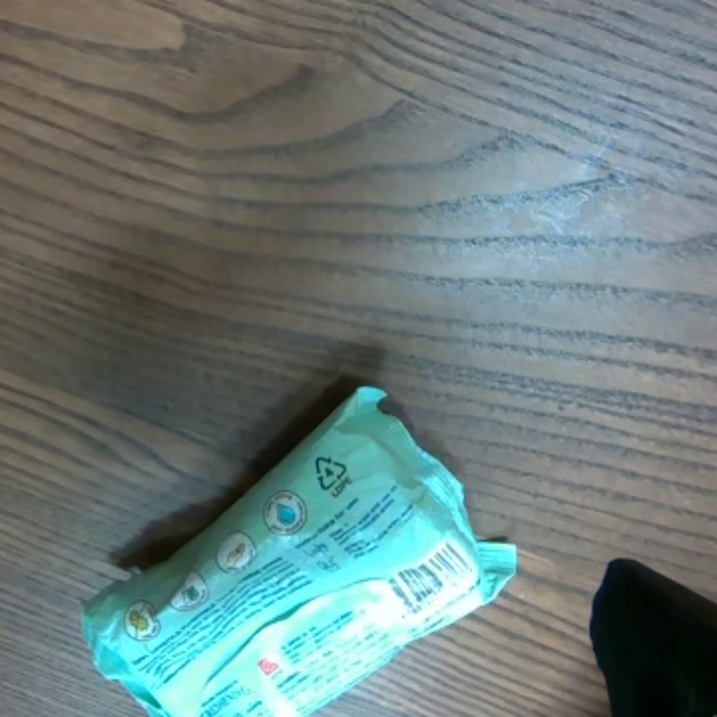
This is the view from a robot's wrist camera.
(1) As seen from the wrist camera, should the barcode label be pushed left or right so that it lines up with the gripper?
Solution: left
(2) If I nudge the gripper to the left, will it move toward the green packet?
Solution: no
